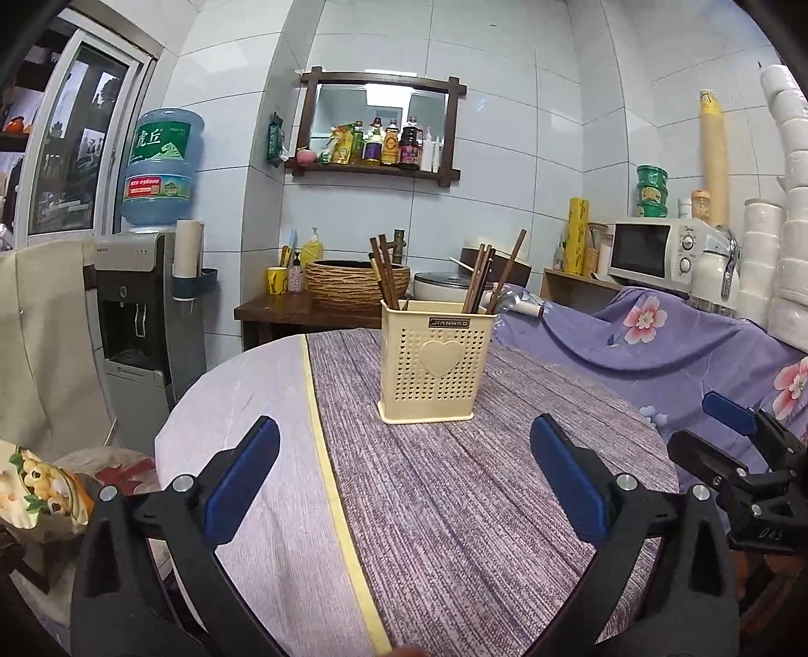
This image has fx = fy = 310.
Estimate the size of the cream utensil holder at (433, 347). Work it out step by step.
Real span ≈ 16.7 cm
Edges: (434, 421), (438, 302)
Apparent span = √((438 - 434)² + (421 - 302)²) = 119 px
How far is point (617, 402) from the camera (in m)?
0.484
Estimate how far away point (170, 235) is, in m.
0.677
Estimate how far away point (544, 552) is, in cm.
19.8
